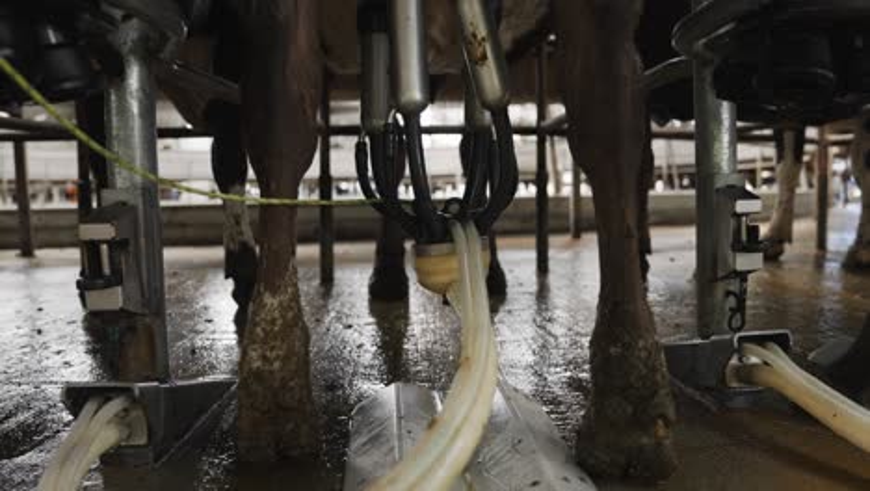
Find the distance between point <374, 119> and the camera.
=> 110.6 cm from the camera.
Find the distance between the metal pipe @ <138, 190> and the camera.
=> 106.1 cm from the camera.
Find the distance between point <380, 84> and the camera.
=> 113.2 cm from the camera.
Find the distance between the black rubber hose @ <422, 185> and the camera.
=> 99.2 cm from the camera.
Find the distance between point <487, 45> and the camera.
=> 98.5 cm from the camera.
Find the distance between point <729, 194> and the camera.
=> 117.7 cm from the camera.
